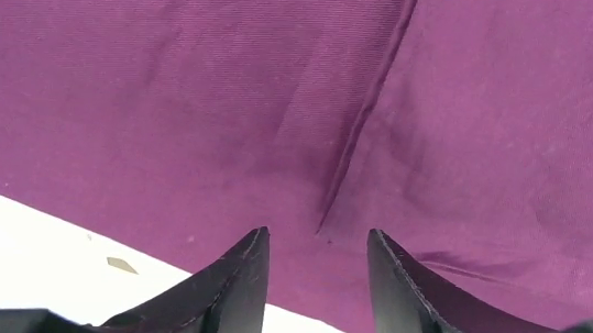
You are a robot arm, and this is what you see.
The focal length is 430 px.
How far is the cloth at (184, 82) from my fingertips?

Approx. 83mm.

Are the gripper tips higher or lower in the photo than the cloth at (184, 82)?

Lower.

